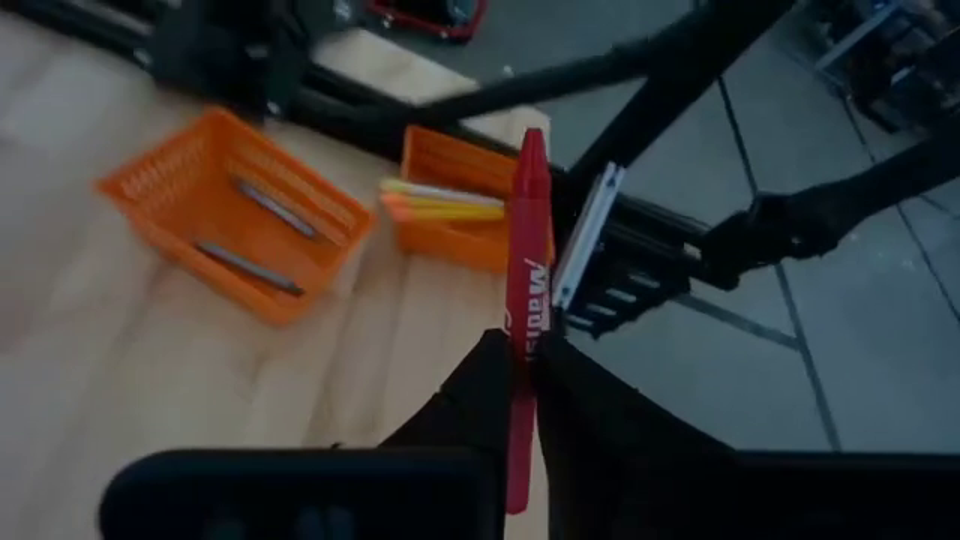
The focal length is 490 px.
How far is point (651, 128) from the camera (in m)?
0.445
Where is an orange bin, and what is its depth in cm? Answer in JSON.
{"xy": [182, 201], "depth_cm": 38.2}
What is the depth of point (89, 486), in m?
0.281
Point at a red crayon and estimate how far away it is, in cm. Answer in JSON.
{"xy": [528, 270], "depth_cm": 10.7}
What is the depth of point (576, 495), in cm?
7.4
